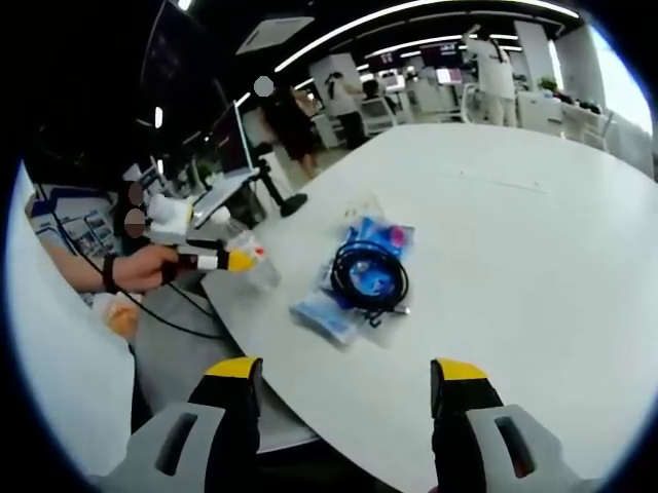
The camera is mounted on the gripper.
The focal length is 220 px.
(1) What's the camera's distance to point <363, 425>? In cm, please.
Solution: 18.1
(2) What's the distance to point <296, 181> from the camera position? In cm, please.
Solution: 304.8
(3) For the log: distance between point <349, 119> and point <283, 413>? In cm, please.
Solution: 338.5
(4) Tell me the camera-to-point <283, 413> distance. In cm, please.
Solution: 22.2
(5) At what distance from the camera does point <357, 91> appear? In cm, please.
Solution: 244.4
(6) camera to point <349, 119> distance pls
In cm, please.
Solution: 276.2
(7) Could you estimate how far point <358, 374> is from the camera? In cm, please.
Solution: 23.1
